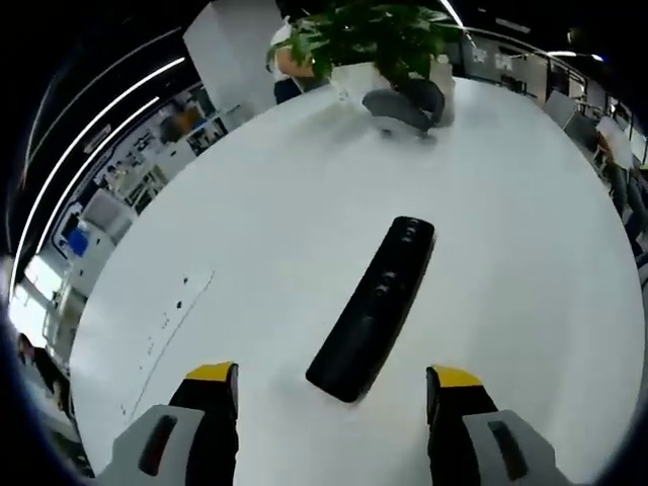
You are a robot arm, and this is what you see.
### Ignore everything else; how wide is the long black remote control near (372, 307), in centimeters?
about 4.3 cm

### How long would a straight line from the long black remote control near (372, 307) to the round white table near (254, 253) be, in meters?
about 0.141 m

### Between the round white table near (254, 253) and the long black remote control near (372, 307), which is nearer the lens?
the long black remote control

